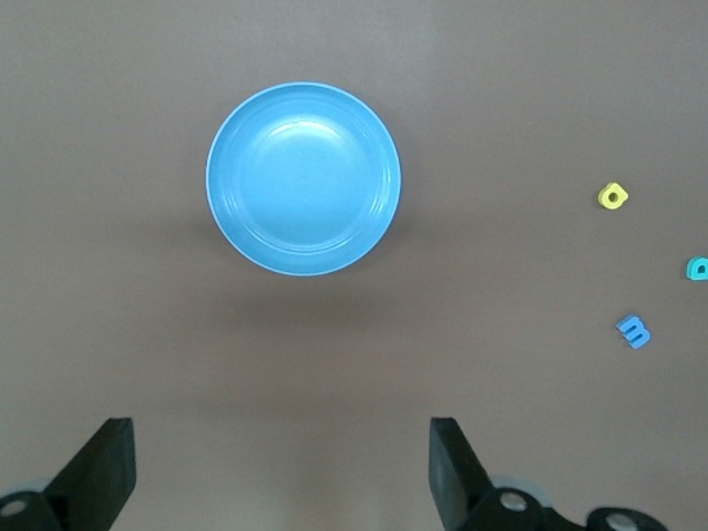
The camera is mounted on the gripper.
Q: Could a parallel gripper set to 9 cm close around the blue plate? Reply YES or NO.
A: NO
